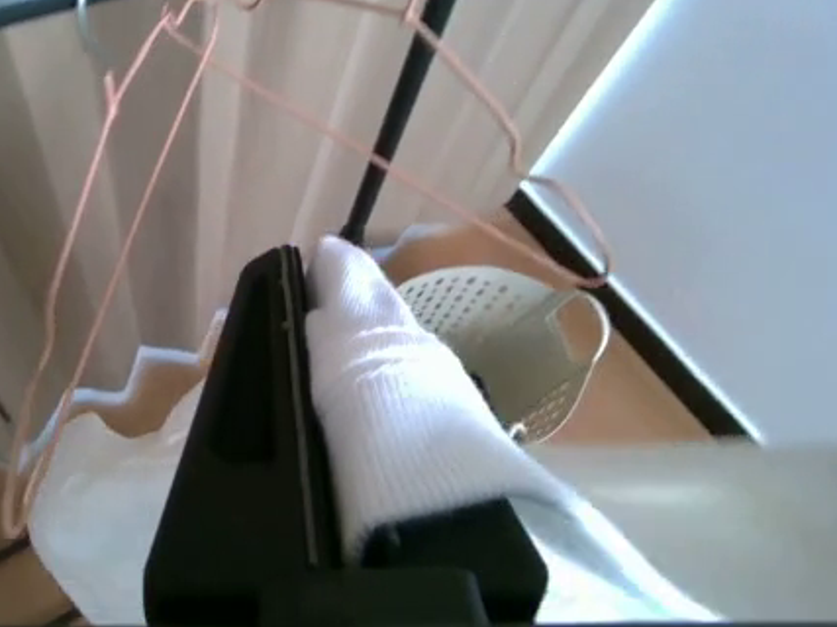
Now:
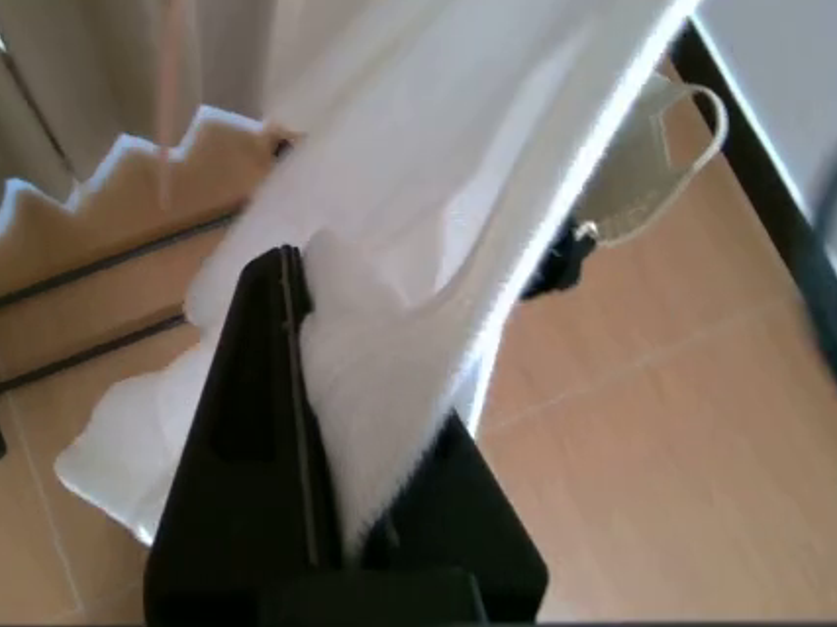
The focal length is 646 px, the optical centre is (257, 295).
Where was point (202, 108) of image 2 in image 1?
[142, 350]
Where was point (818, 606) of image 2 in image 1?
out of view
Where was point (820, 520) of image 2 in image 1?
out of view
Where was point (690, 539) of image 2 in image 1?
out of view
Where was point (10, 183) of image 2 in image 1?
out of view
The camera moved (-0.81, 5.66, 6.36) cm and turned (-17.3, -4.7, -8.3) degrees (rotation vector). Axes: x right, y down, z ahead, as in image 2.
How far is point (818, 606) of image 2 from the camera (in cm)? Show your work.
In image 1: out of view, so can't triangulate
Depth by eye ≈ 125.3 cm
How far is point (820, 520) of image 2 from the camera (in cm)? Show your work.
In image 1: out of view, so can't triangulate
Depth by eye ≈ 129.5 cm
